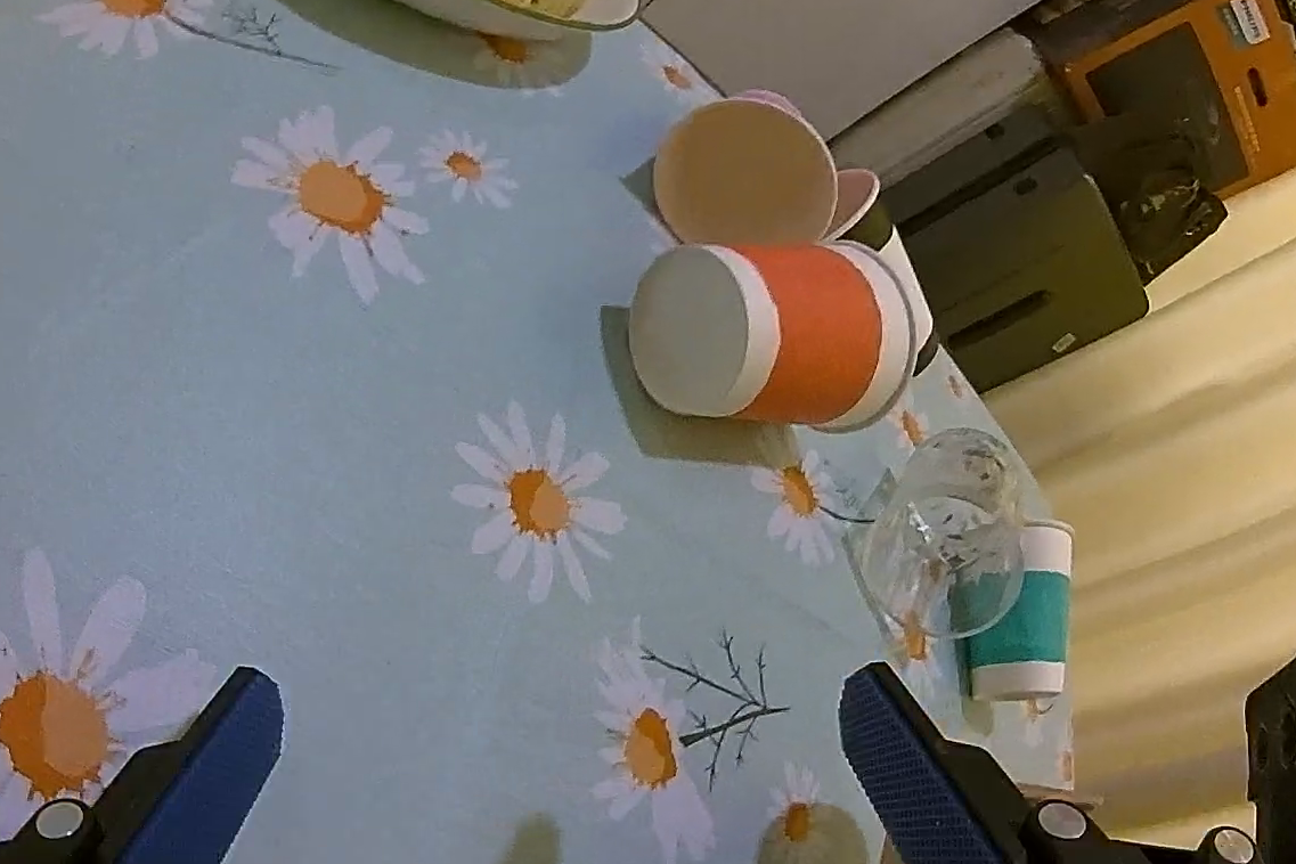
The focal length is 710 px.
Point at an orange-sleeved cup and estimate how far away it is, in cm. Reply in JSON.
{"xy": [801, 335], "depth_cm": 20.9}
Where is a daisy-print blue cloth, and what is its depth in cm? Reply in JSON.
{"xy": [168, 320], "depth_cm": 14.2}
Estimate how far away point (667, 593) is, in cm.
21.3
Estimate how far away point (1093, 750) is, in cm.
75.2
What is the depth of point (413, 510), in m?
0.168
